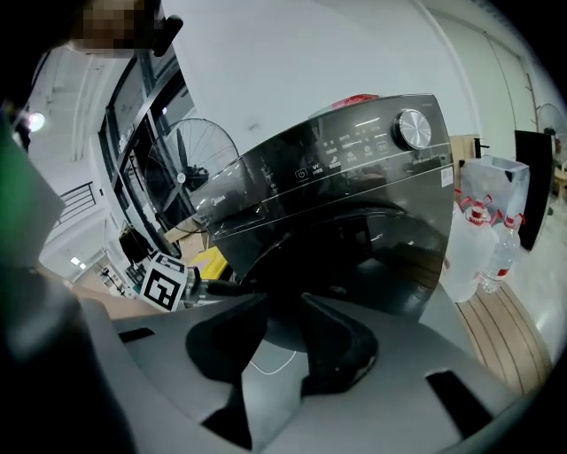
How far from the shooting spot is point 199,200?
288 mm

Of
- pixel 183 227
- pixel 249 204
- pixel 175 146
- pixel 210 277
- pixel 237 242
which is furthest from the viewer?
pixel 183 227

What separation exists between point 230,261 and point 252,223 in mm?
160

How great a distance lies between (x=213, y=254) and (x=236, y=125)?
0.902 m

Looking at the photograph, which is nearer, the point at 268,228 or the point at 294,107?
the point at 268,228

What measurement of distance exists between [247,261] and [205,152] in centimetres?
78.1

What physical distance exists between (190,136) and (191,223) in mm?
735

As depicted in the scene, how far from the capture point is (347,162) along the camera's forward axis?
6.96 inches

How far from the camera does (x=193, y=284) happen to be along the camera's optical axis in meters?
0.196

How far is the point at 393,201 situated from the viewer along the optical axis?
18.6cm

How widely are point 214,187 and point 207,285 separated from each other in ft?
0.647

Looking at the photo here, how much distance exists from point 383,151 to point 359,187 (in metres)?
0.068

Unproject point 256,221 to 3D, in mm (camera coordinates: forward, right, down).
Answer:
(265, -56, -13)

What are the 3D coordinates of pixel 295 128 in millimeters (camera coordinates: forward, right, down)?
(172, 16, -149)

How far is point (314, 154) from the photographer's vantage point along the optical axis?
18.3 cm

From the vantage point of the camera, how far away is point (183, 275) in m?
0.187

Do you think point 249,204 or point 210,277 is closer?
point 249,204

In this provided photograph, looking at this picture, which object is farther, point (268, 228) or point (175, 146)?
point (175, 146)

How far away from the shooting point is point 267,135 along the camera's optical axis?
80.4 centimetres

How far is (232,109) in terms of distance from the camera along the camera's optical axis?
74.5 centimetres

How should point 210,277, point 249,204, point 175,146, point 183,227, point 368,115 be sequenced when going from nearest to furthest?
point 368,115
point 249,204
point 210,277
point 175,146
point 183,227

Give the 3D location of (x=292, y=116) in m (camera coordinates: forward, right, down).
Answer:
(0.718, 0.054, -0.721)

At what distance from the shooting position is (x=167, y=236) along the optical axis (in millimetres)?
1158
